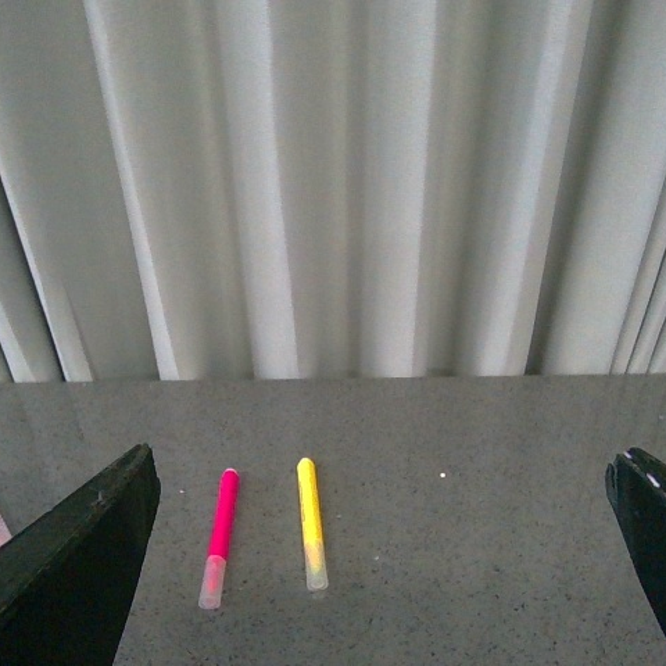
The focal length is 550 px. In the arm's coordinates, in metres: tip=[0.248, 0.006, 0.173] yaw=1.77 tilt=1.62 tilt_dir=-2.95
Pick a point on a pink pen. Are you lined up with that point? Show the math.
Pink pen: at (219, 533)
Spot straight below the gripper: below the image
Error right in the image ≈ -0.105 m
Error up in the image ≈ 0.247 m
Image right, in the arm's axes = (cos(yaw), sin(yaw)) = (cos(1.77), sin(1.77)) = (-0.198, 0.980)
Image up, in the arm's axes = (-sin(yaw), cos(yaw)) = (-0.980, -0.198)
Move = error right × image right + error up × image up = -0.105 × (-0.198, 0.980) + 0.247 × (-0.980, -0.198) = (-0.221, -0.152) m
Target = tip + move = (0.248, 0.006) + (-0.221, -0.152) = (0.027, -0.146) m
Distance to move = √((-0.221)² + (-0.152)²) = 0.268 m
Lined up (within 0.02 m)? 0.268 ≥ 0.02, so no
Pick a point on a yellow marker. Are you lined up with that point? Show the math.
Yellow marker: at (311, 522)
Spot straight below the gripper: below the image
Error right in the image ≈ -0.031 m
Error up in the image ≈ 0.258 m
Image right, in the arm's axes = (cos(yaw), sin(yaw)) = (cos(1.77), sin(1.77)) = (-0.198, 0.980)
Image up, in the arm's axes = (-sin(yaw), cos(yaw)) = (-0.980, -0.198)
Move = error right × image right + error up × image up = -0.031 × (-0.198, 0.980) + 0.258 × (-0.980, -0.198) = (-0.247, -0.081) m
Target = tip + move = (0.248, 0.006) + (-0.247, -0.081) = (0.001, -0.075) m
Distance to move = √((-0.247)² + (-0.081)²) = 0.260 m
Lined up (within 0.02 m)? 0.260 ≥ 0.02, so no
